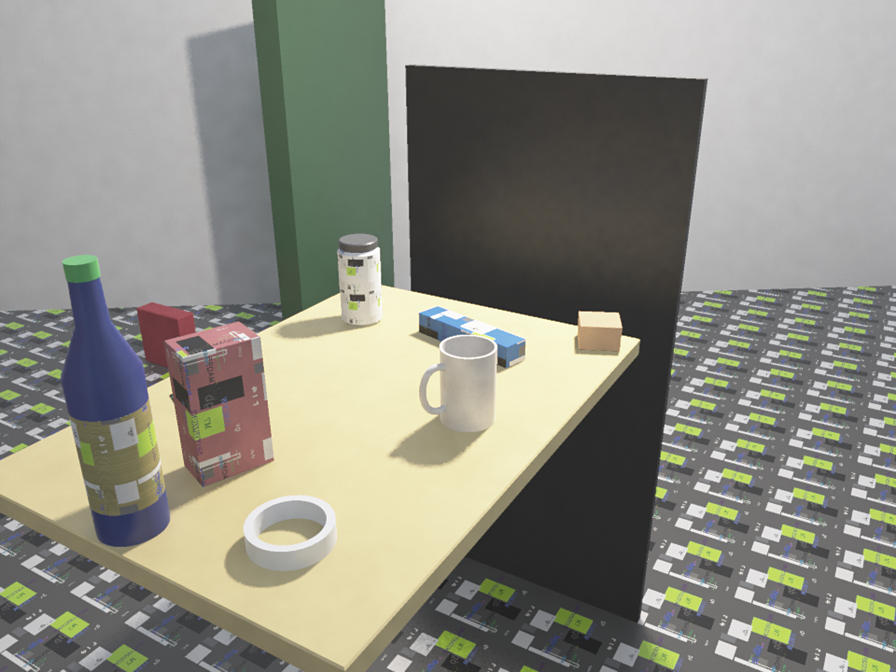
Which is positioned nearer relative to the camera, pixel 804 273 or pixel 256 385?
pixel 256 385

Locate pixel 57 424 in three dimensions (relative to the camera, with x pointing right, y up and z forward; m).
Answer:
(-1.291, -0.292, 2.562)

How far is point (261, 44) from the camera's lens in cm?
263.0

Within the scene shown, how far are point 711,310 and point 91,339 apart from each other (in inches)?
122.97

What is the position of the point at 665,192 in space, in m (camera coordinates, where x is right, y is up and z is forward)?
(0.384, 0.253, 1.371)

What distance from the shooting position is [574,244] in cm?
149.5

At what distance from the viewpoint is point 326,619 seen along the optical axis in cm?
71.3

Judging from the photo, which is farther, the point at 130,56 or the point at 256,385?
the point at 130,56

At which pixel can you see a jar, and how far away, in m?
[359, 279], 1.302 m

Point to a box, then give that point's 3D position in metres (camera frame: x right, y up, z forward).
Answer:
(457, 324), at (0.016, 0.019, 1.257)

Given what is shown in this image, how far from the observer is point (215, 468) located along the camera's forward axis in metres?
0.906

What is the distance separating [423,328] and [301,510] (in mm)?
517

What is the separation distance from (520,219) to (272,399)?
0.668m

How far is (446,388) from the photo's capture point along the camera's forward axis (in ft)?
3.298

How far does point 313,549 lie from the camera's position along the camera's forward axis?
77.5 cm

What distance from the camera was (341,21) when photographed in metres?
2.833

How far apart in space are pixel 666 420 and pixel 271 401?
177.8 centimetres

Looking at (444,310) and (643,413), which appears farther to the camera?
(643,413)

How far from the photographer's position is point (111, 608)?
1.791m
